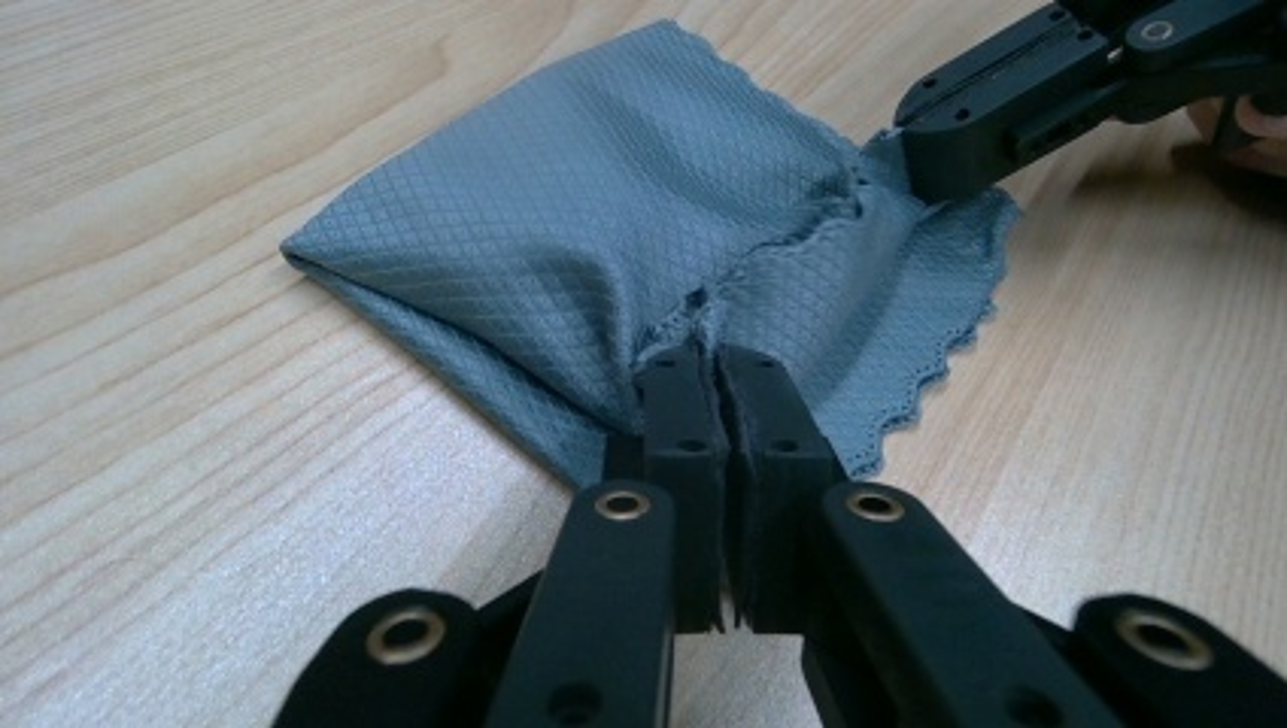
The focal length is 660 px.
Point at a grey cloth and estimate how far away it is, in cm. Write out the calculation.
Location: (635, 213)
Opposite edges: (465, 116), (904, 420)
Size in the image = √((904 − 465)² + (420 − 116)²) = 534 px
Physical size ≈ 10.3 cm
Distance = focal length × physical size / size in the image = 660 × 10.3 / 534 = 12.7 cm
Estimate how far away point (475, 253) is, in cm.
10.3
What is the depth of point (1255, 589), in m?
0.122
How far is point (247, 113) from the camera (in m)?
0.153
